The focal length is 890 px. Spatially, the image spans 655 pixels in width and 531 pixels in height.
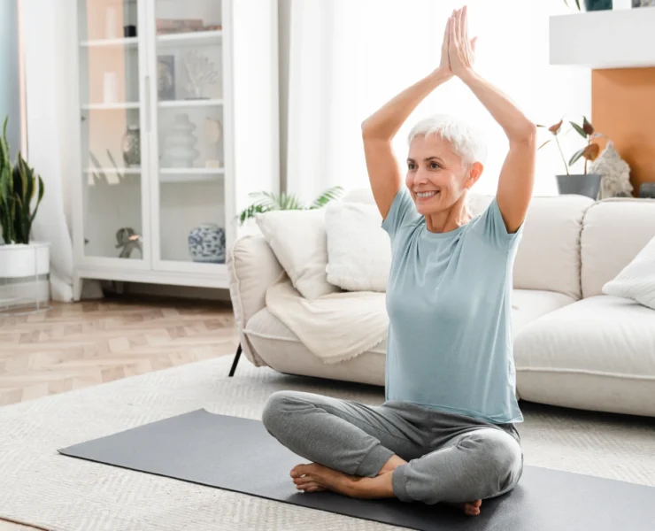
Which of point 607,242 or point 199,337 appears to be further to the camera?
point 199,337

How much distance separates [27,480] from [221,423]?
66 centimetres

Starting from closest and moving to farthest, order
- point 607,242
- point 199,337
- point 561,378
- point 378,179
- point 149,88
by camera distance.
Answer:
point 378,179 → point 561,378 → point 607,242 → point 199,337 → point 149,88

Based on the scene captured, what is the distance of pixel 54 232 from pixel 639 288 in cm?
382

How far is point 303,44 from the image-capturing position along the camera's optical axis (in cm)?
501

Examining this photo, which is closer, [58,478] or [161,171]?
[58,478]

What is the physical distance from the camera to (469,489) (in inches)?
71.5

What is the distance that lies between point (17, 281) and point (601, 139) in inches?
135

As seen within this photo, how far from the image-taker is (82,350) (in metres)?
3.97

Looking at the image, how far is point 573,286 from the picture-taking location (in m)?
3.28

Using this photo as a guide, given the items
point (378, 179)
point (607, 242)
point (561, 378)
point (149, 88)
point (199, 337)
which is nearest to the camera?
point (378, 179)

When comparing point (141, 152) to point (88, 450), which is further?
point (141, 152)

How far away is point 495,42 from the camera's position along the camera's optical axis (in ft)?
14.7

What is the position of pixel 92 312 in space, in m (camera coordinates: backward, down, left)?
(-5.08, 0.27, 1.35)

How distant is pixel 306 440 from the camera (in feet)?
6.40

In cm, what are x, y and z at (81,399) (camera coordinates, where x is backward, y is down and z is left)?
(-302, 46, 84)

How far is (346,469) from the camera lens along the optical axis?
1936 millimetres

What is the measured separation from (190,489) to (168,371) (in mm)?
1474

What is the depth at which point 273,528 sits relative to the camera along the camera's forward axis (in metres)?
1.82

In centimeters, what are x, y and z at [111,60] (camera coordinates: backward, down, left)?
(-533, -123, 130)

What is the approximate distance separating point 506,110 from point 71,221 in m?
4.32

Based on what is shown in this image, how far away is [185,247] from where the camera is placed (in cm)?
518

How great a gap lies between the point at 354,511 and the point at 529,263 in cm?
169
